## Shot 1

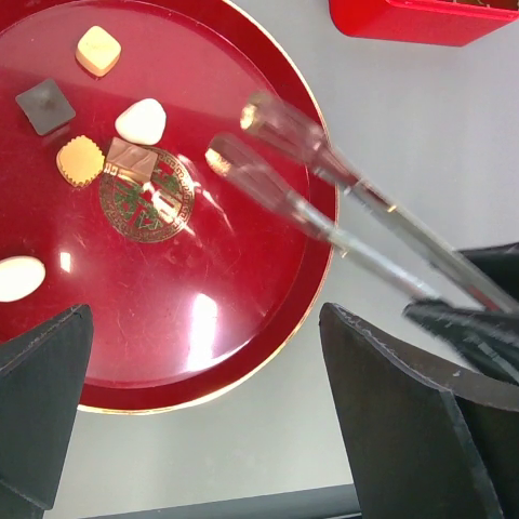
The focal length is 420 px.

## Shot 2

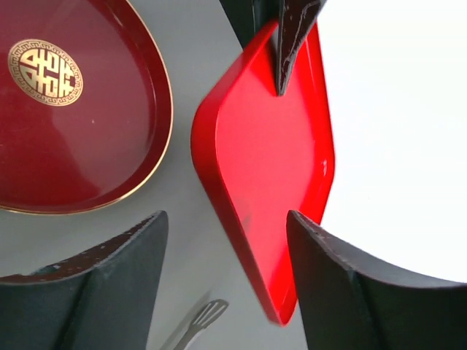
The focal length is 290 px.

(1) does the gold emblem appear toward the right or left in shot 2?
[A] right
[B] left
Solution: [B] left
